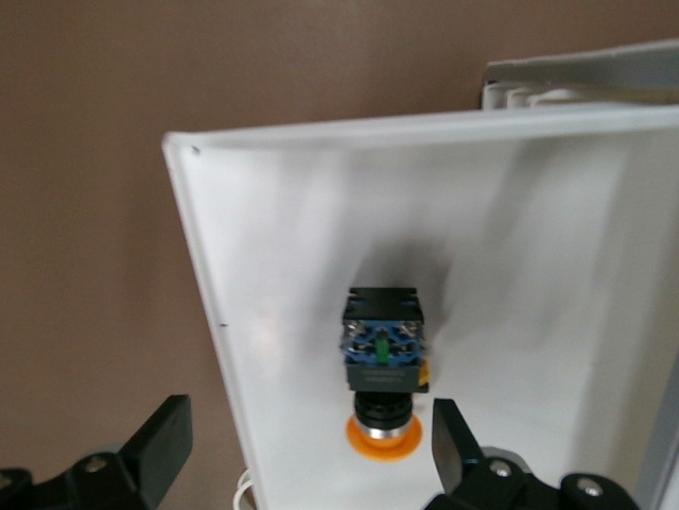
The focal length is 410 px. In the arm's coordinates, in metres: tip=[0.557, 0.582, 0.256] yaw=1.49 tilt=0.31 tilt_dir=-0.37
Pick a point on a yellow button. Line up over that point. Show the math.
Yellow button: at (385, 360)
Spot straight below the gripper: (331, 319)
Offset right in the picture ≈ 0.028 m
Offset up in the picture ≈ 0.000 m
Picture right, in the arm's axes = (cos(yaw), sin(yaw)) = (cos(1.49), sin(1.49)) = (0.081, 0.997)
Picture up, in the arm's axes = (-sin(yaw), cos(yaw)) = (-0.997, 0.081)
Move = offset right × picture right + offset up × picture up = 0.028 × (0.081, 0.997) + 0.000 × (-0.997, 0.081) = (0.002, 0.028) m
Target = tip + move = (0.557, 0.582) + (0.002, 0.028) = (0.559, 0.610) m
Distance to move = √(0.002² + 0.028²) = 0.028 m
Lined up before moving (within 0.02 m)? 0.028 ≥ 0.02, so no
